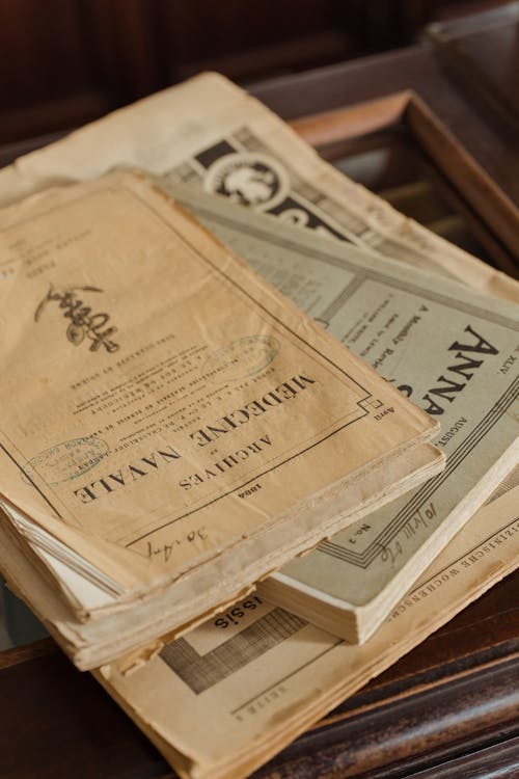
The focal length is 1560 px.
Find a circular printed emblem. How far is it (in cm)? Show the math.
Location: (248, 180)
Endpoints: (208, 171), (288, 187)
Size in pixels = √((288 − 208)² + (187 − 171)²) = 82 px
Actual size ≈ 4.1 cm
Distance from the camera = focal length × actual size ÷ size in pixels = 1560 × 4.1 ÷ 82 = 78.0 cm
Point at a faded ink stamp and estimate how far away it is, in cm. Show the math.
Location: (66, 460)
Endpoints: (26, 474), (107, 446)
Size in pixels = √((107 − 26)² + (474 − 446)²) = 86 px
Actual size ≈ 3.3 cm
Distance from the camera = focal length × actual size ÷ size in pixels = 1560 × 3.3 ÷ 86 = 59.9 cm
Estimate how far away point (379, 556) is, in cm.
57.3
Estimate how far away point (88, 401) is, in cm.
62.6
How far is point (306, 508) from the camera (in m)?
0.57
